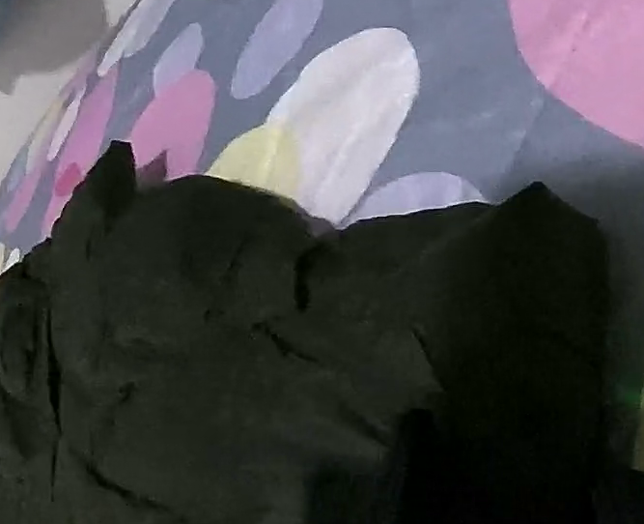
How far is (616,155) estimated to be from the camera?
0.380 ft

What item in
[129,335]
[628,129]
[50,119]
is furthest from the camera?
[50,119]

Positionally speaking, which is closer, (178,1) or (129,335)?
(129,335)

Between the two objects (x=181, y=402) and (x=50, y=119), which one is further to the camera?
(x=50, y=119)

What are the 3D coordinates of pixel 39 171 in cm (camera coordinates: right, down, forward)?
(-31.6, -9.7, 59.5)

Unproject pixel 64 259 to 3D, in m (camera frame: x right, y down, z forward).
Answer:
(-0.130, -0.002, 0.278)

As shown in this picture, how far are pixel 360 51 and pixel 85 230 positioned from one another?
151 millimetres

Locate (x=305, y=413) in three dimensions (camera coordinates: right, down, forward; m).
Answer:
(-0.005, 0.037, 0.146)

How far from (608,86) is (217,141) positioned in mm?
192

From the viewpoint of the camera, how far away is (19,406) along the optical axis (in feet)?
1.036

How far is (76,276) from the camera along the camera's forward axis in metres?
0.261

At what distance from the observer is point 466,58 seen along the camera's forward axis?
0.165 meters

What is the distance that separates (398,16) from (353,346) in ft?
0.409

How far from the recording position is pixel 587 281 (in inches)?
4.33

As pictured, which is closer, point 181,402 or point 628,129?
point 628,129

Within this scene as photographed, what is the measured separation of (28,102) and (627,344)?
3.131 ft

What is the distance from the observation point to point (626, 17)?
0.126 m

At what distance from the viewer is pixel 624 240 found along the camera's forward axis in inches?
4.26

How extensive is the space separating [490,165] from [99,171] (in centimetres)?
21.0

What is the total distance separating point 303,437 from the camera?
0.143 m

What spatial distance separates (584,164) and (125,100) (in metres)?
0.385

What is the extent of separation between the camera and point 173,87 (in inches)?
14.18

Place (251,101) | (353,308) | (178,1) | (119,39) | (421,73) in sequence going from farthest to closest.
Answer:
(119,39) → (178,1) → (251,101) → (421,73) → (353,308)
